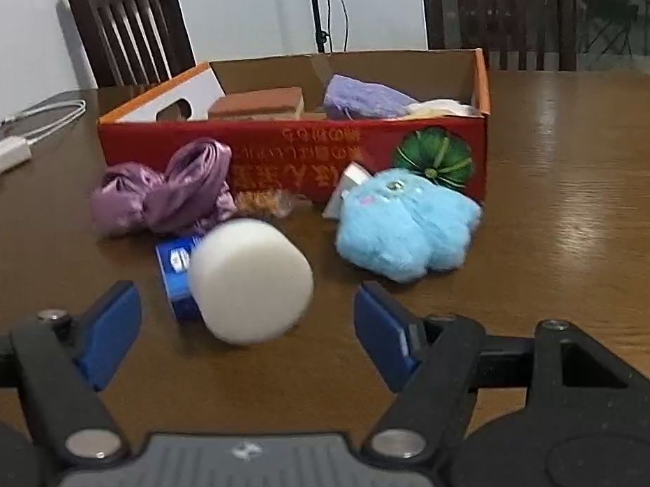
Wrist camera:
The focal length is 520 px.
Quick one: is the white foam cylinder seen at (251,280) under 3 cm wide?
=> No.
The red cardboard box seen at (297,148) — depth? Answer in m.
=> 0.382 m, roughly.
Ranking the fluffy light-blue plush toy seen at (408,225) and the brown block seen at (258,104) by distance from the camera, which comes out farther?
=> My answer is the brown block.
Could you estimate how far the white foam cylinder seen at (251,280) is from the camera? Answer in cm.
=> The camera is 25.3 cm from the white foam cylinder seen at (251,280).
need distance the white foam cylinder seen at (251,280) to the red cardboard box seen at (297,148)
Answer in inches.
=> 5.9 in or so.
